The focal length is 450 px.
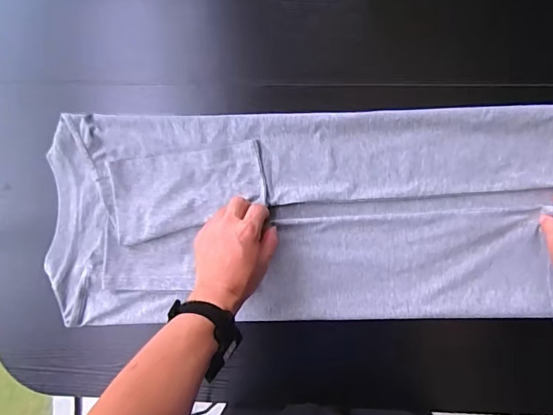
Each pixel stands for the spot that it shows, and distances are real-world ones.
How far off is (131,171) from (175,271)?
6.02 inches

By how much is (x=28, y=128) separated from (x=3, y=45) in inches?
4.85

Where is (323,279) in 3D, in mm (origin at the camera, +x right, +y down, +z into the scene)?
(66, 100, 624)

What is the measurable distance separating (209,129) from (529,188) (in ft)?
1.45

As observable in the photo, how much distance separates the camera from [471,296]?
59.5 centimetres

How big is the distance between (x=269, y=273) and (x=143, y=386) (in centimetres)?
27.9

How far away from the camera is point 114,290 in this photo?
0.65 metres

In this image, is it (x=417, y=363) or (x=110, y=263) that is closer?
(x=110, y=263)

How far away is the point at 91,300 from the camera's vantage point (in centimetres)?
65.9

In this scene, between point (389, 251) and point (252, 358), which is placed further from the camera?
point (252, 358)

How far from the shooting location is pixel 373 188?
61.4cm

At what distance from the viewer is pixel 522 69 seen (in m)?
0.70

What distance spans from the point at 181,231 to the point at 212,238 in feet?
0.37

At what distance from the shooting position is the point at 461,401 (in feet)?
2.25

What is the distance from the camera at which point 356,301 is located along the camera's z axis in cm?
61.5

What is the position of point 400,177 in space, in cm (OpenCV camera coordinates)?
(17.1, -4.1, 61.2)

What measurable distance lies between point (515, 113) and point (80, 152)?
23.57 inches

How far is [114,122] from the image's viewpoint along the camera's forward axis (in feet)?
2.15

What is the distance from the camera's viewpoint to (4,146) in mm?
698

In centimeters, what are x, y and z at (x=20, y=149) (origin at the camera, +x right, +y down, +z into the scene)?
(-39.3, -8.8, 72.6)
